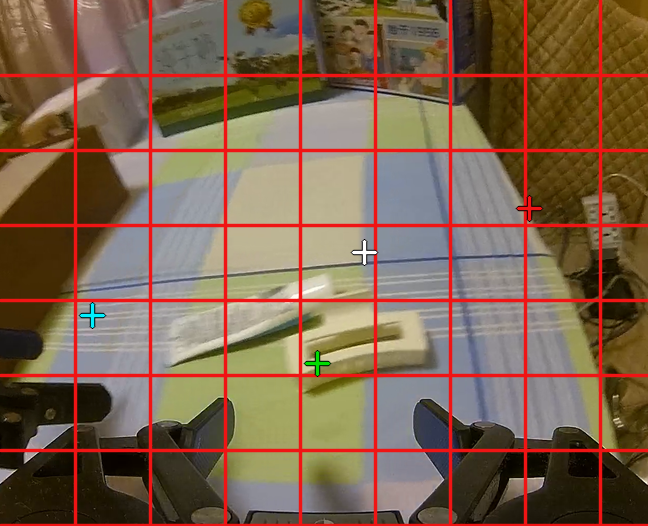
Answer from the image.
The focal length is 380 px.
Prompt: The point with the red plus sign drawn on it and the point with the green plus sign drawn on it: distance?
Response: 623 mm

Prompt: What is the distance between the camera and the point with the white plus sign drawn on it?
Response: 314 mm

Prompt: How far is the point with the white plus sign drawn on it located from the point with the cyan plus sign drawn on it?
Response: 260 mm

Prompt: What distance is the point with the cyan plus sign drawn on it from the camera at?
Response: 319 mm

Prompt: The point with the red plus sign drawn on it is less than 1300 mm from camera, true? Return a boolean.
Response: true

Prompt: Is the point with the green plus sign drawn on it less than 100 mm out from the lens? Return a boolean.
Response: false

